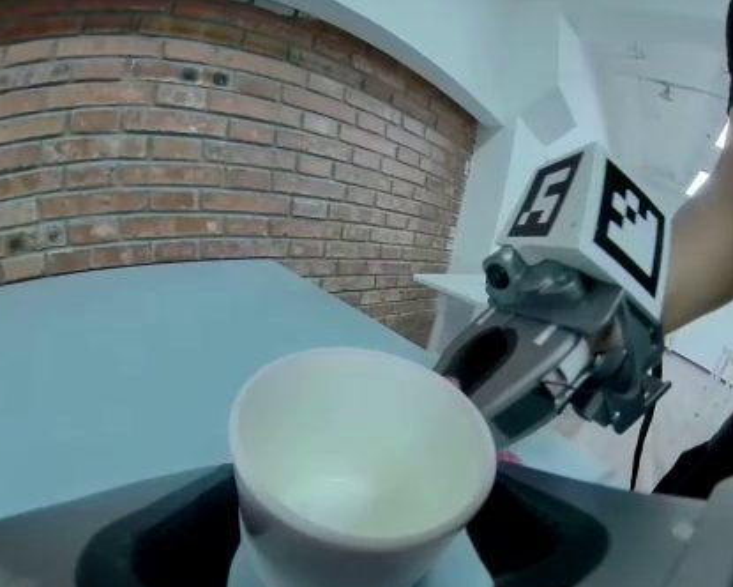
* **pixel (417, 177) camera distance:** 0.96 m
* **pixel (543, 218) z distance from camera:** 0.13 m
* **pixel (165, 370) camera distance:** 0.20 m
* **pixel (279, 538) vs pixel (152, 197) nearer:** Pixel (279, 538)
